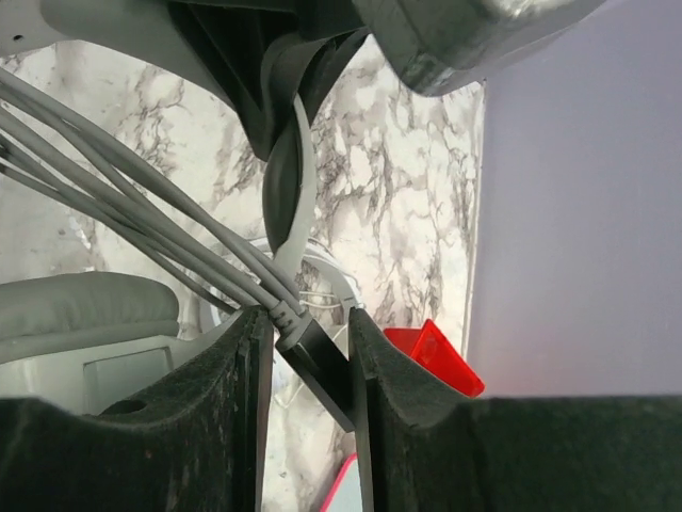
I want to know how far the surface at (206, 459) is from the camera.
[A] 66 mm
[B] 119 mm
Answer: A
What's the camera depth reading for the surface at (110, 96)?
[A] 825 mm
[B] 589 mm
[C] 421 mm
Answer: C
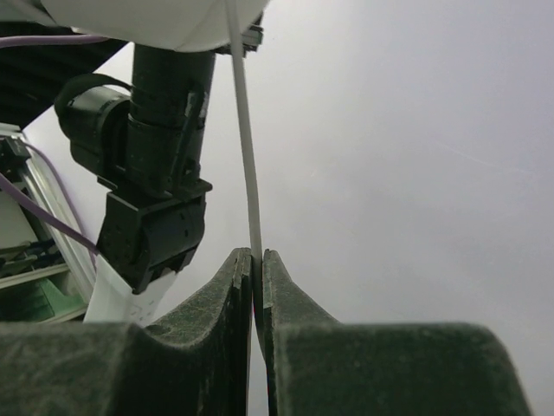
I want to know how far the surface at (38, 318) is from the camera.
[A] 752 mm
[B] 1260 mm
[C] 2114 mm
Answer: C
What's the camera depth reading for the surface at (455, 260)?
[A] 575 mm
[B] 266 mm
Answer: A
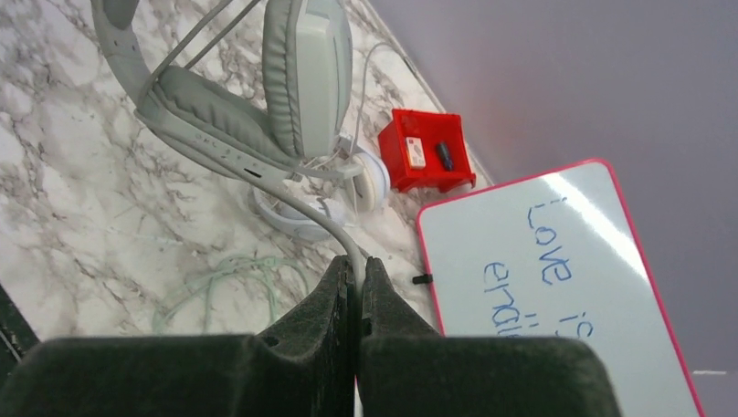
I want to know how far the surface at (453, 245) is from the camera.
[A] 2218 mm
[B] 4168 mm
[C] 1181 mm
[D] 628 mm
Answer: D
What's the camera depth reading for the surface at (573, 272)?
[A] 339 mm
[B] 558 mm
Answer: B
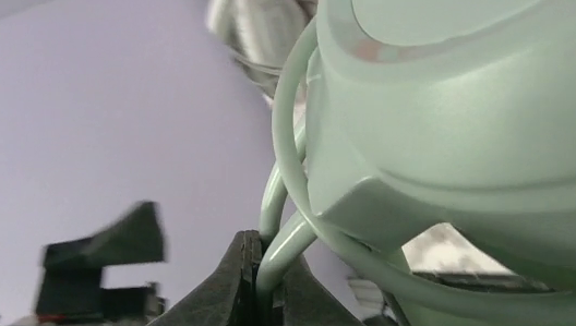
I want to know how far the surface at (436, 132) is from the camera.
[A] 29 mm
[B] 18 mm
[C] 46 mm
[D] 72 mm
Answer: D
What's the camera depth reading for the surface at (86, 130)?
[A] 602 mm
[B] 1857 mm
[C] 1276 mm
[D] 877 mm
Answer: D
